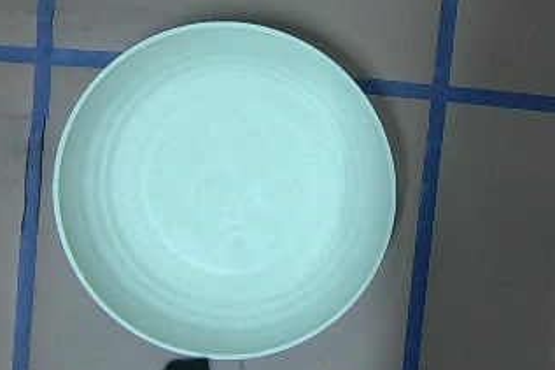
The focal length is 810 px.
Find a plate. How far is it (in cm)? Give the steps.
Pixel: (224, 169)
Edges: (53, 190), (394, 190)
Size in pixels = 394 - 53 = 341 px
Actual size ~ 20.1 cm
Depth = focal length * actual size / size in pixels = 810 * 20.1 / 341 = 47.7 cm
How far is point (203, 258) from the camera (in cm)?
50.3
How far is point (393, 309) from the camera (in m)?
0.51
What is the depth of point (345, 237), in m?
0.50
